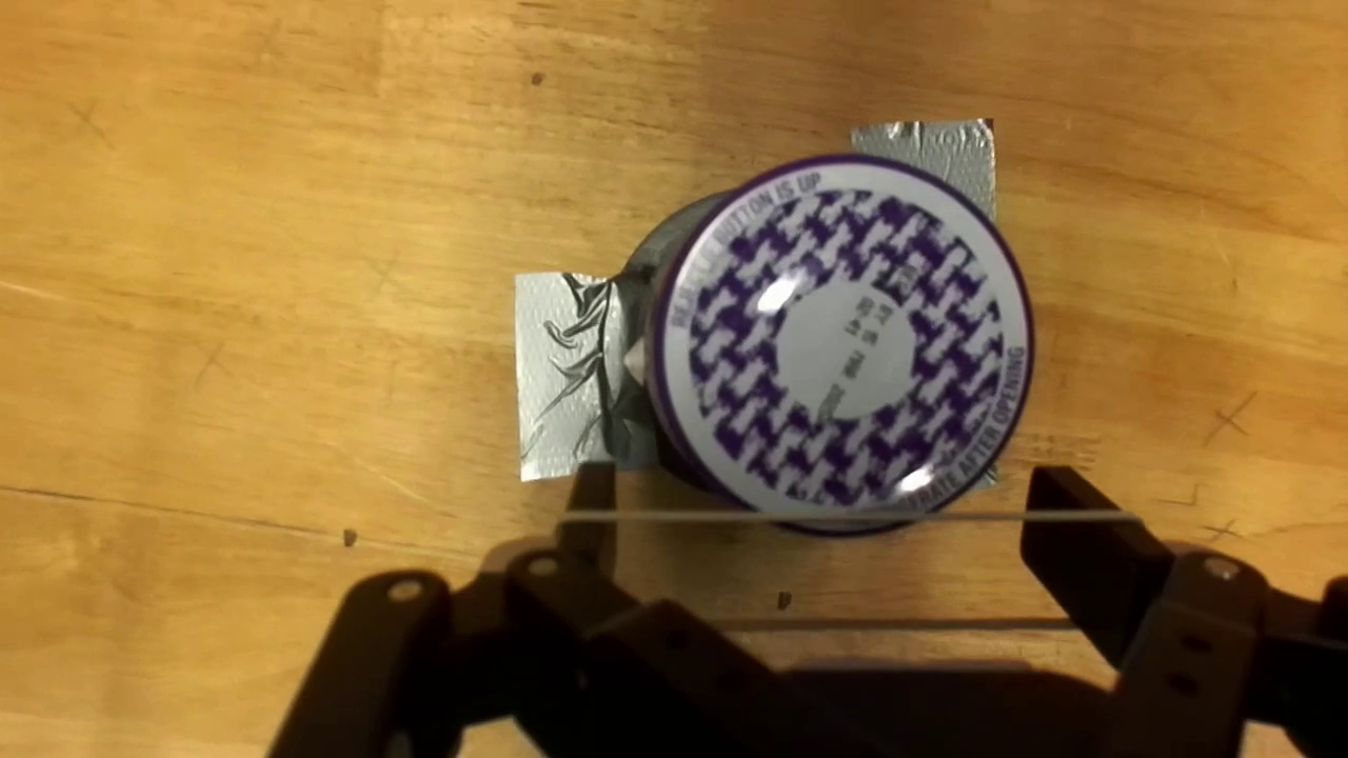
The real width of the purple lid is roughly 6.6 cm.
Along the camera's viewing axis, the purple lid is 13.4 cm out.
